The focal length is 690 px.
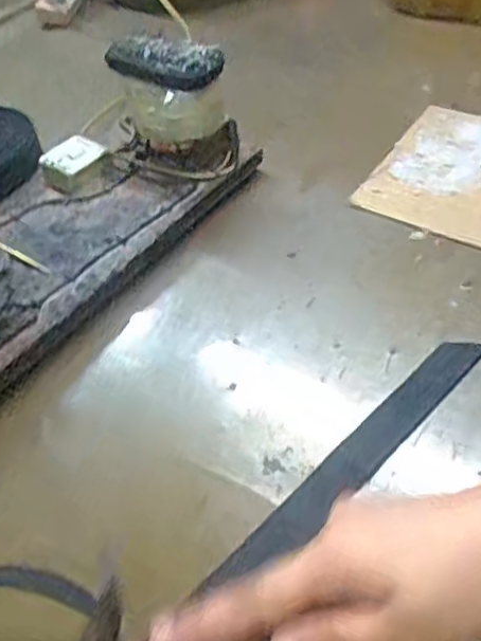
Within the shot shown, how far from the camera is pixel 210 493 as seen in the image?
1.431 feet

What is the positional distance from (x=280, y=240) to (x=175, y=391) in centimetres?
15.8

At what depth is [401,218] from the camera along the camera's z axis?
0.566 m

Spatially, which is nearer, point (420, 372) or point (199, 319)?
point (420, 372)

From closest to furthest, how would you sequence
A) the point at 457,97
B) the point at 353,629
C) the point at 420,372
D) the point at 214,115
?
the point at 353,629 → the point at 420,372 → the point at 214,115 → the point at 457,97

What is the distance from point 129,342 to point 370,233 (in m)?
0.212

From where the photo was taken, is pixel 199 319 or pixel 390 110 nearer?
pixel 199 319

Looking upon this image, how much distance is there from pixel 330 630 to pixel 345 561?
0.026 meters

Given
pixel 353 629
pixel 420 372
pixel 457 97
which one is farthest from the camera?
pixel 457 97

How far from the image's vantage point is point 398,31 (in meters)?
0.824

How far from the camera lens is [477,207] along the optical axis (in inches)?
22.26

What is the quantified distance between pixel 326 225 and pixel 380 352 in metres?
0.134

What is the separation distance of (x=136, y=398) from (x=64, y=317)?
0.082 m

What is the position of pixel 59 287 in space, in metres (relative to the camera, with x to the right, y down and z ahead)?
(-0.133, -0.025, 0.518)

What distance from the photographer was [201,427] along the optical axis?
0.462 meters

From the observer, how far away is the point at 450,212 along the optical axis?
0.564 metres

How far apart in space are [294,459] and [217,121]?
0.300 metres

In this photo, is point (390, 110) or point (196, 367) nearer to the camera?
point (196, 367)

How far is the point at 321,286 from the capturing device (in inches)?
20.55

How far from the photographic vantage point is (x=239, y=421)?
18.09 inches

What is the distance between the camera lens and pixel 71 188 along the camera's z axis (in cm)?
59.6

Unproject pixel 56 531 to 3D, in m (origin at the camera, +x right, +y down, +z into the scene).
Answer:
(-0.110, 0.126, 0.437)

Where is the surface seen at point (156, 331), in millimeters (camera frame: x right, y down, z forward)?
(-60, 7, 507)
